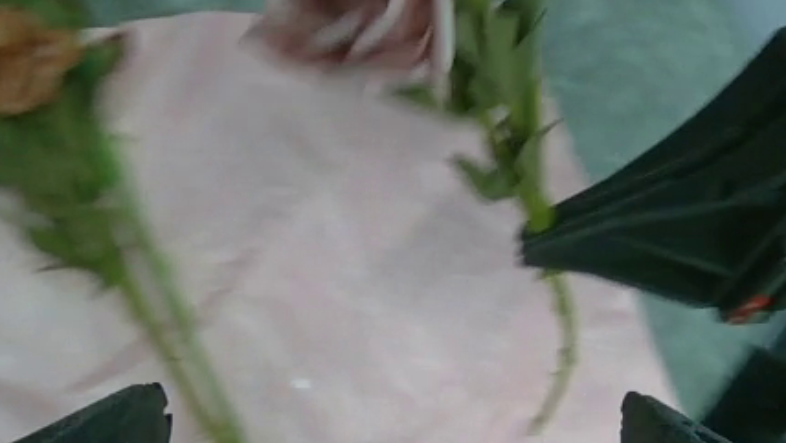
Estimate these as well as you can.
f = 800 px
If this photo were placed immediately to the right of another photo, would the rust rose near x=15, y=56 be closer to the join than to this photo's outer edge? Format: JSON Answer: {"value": "yes"}
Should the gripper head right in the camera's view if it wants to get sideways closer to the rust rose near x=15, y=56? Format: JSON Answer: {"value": "no"}
